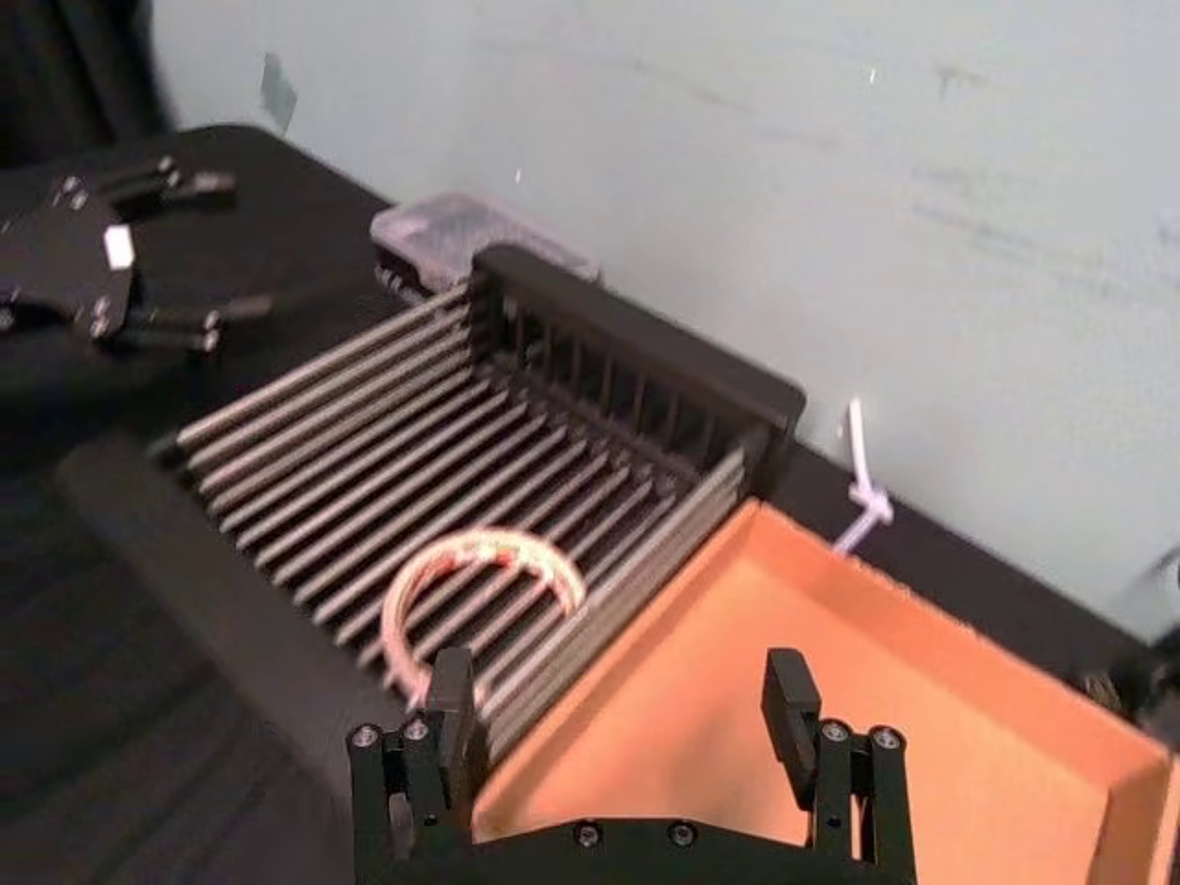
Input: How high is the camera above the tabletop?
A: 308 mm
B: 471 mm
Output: A
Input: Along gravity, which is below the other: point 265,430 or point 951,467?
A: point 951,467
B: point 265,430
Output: A
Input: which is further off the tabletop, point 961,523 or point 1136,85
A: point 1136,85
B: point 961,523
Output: A
